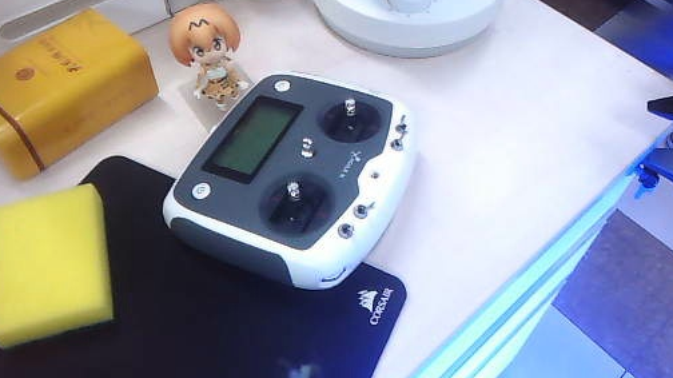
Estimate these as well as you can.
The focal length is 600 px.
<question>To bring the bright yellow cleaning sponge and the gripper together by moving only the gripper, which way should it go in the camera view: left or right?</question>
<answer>left</answer>
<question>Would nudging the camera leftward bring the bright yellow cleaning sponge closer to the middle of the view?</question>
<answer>yes</answer>
